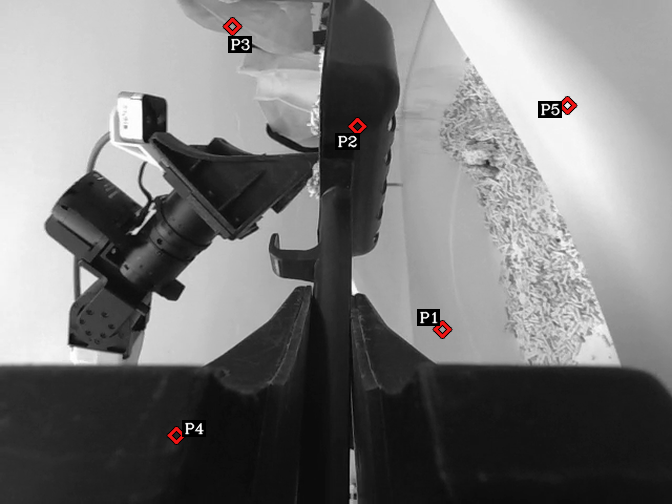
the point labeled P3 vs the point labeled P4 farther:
point labeled P3
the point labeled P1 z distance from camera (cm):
32.7
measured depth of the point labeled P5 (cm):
8.9
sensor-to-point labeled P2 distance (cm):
14.1
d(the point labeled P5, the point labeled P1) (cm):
25.8
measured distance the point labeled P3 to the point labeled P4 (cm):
37.5
